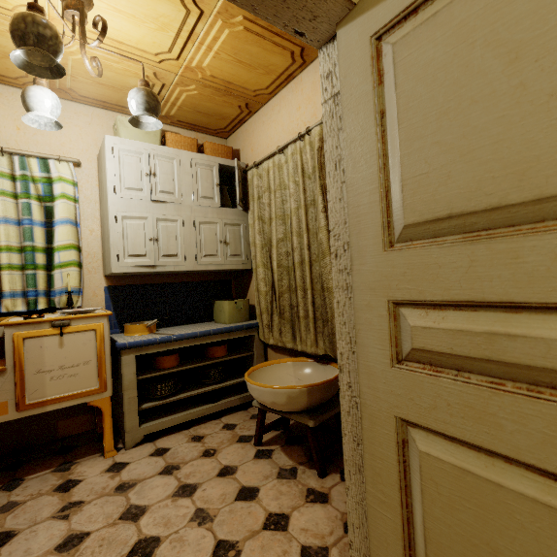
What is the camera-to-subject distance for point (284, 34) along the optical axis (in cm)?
214

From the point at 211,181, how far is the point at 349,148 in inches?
87.1

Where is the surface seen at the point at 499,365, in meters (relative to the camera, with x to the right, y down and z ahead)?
(0.53, 0.21, 0.73)

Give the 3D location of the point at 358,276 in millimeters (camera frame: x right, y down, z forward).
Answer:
(278, -9, 1066)

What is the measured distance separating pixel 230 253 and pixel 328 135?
2065 mm

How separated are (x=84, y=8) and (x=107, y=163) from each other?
99 centimetres

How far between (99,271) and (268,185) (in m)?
1.73

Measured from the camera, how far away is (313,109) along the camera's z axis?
8.02 feet

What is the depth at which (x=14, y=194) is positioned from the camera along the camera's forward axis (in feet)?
8.29

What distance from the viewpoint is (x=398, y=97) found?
0.91 meters

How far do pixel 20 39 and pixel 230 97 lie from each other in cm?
174

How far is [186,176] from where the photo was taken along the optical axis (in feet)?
9.53

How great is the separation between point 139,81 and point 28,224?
4.89ft

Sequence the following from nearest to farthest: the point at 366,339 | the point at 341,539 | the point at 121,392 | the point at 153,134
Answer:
the point at 366,339 < the point at 341,539 < the point at 121,392 < the point at 153,134

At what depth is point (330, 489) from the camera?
70.5 inches

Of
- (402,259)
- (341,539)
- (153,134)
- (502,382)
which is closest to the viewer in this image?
(502,382)

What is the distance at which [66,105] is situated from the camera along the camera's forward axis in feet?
9.17

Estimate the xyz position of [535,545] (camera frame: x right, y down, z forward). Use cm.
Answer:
(58, 60, 69)

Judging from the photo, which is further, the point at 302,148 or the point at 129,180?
the point at 129,180

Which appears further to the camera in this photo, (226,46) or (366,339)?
(226,46)

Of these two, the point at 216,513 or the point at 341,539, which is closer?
the point at 341,539

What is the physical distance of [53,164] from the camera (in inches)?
104

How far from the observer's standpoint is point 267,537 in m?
1.50
